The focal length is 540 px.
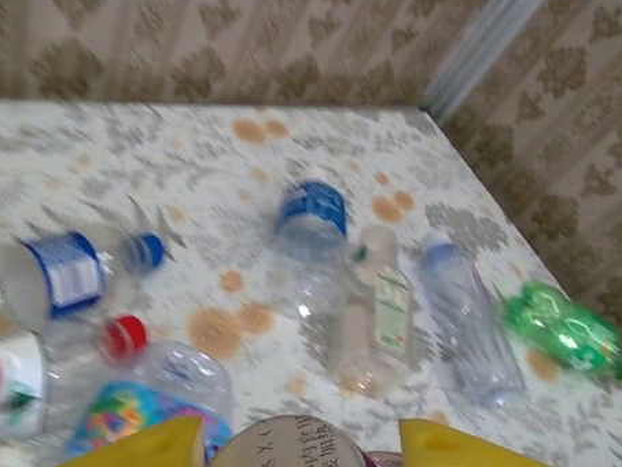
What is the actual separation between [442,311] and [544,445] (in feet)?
0.510

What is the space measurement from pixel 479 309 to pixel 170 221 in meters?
0.302

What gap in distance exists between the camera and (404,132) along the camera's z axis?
0.763m

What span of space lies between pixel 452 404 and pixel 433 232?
0.724 ft

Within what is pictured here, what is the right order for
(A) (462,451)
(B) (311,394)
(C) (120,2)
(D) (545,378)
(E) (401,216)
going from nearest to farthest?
(A) (462,451) → (B) (311,394) → (C) (120,2) → (D) (545,378) → (E) (401,216)

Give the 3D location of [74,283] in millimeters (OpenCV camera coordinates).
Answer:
(-153, 32, 338)

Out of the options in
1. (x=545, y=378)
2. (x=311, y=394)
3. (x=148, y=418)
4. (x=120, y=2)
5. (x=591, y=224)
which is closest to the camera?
(x=148, y=418)

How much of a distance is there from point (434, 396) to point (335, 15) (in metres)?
0.435

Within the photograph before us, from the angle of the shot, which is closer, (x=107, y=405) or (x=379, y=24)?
(x=107, y=405)

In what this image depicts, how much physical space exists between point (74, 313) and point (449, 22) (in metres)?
0.630

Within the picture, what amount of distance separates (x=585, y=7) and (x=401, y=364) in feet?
1.811

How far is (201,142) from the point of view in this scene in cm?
56.0

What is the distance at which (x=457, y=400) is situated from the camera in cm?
49.5

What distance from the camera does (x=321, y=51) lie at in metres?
0.668

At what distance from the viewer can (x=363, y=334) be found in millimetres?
426

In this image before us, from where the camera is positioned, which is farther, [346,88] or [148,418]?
[346,88]

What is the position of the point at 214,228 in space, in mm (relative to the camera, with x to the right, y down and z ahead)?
(-89, -4, 493)

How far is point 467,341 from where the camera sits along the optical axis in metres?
0.513

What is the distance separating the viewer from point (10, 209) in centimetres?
41.1

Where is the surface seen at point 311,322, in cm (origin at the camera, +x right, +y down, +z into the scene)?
(0.0, 7.9, 47.4)

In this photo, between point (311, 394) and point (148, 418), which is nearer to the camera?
point (148, 418)

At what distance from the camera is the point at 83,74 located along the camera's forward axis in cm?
52.0

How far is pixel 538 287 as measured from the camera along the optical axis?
1.900 feet
